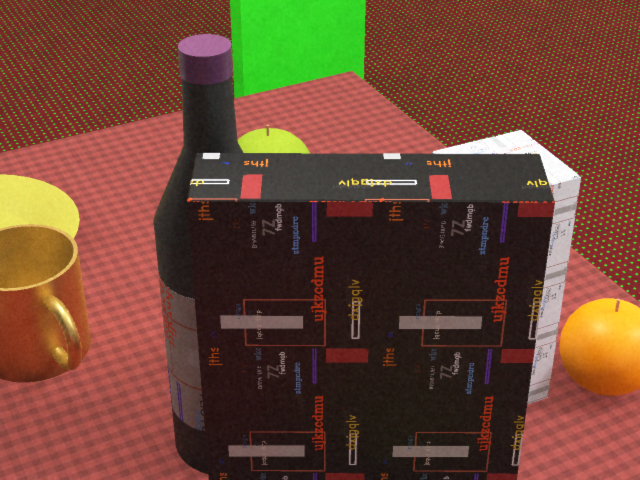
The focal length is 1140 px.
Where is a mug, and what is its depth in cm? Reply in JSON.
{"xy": [40, 304], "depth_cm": 81.8}
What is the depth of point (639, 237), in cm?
237.2
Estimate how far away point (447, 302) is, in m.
0.612
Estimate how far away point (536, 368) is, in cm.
81.4
